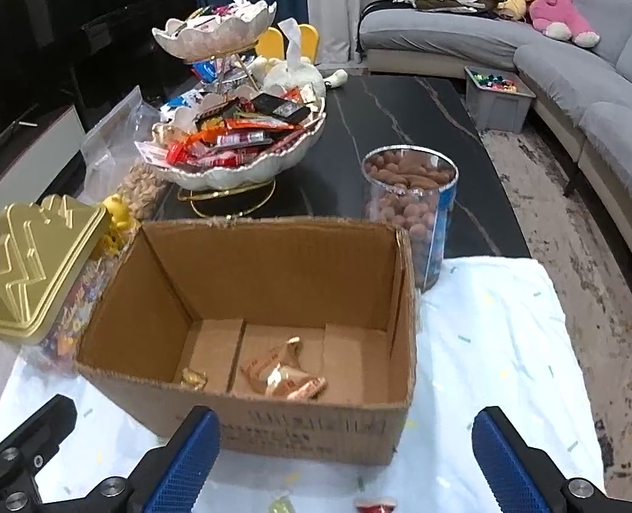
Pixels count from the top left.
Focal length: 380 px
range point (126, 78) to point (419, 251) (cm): 197.5
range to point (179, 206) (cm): 59.2
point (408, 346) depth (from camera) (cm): 21.5
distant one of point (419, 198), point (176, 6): point (176, 6)
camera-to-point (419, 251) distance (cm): 37.4
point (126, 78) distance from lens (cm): 167.1
